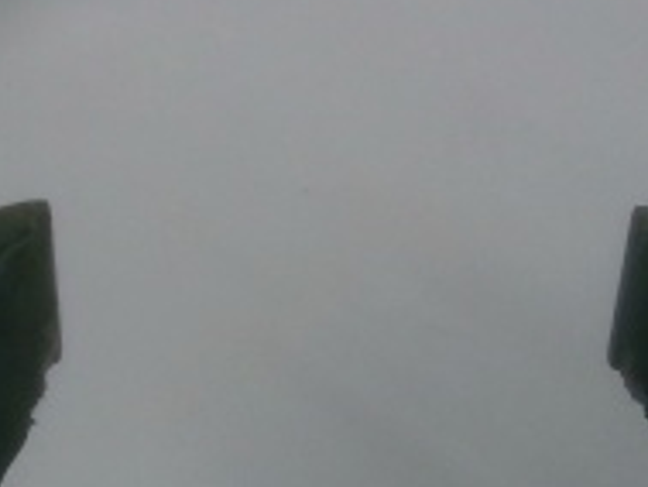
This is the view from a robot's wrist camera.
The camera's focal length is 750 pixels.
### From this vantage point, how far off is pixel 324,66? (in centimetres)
32.4 centimetres

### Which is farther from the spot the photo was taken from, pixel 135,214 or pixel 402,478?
Pixel 135,214

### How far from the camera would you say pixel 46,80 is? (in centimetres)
32.7 centimetres

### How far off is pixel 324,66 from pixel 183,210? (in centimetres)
9.8 centimetres

